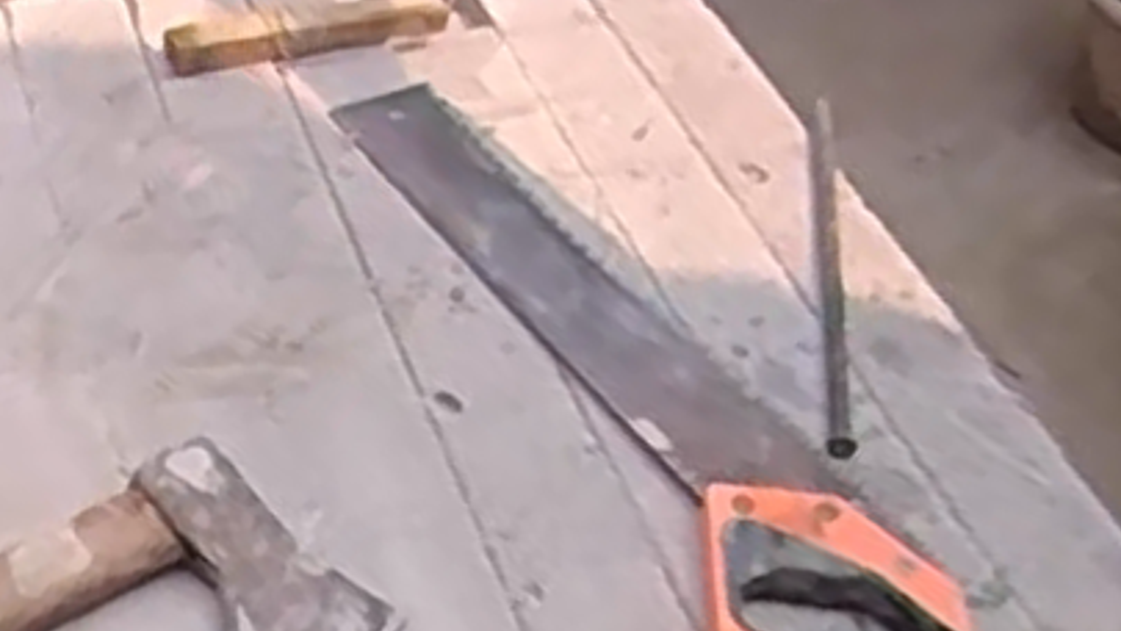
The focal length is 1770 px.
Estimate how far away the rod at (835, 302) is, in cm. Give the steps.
Opposite edges: (821, 98), (841, 461)
Real size ≈ 19.9 cm
Size in pixels = sqrt((841 - 821)^2 + (461 - 98)^2) = 364 px
Distance from the camera = focal length * real size / size in pixels = 1770 * 19.9 / 364 = 96.8 cm
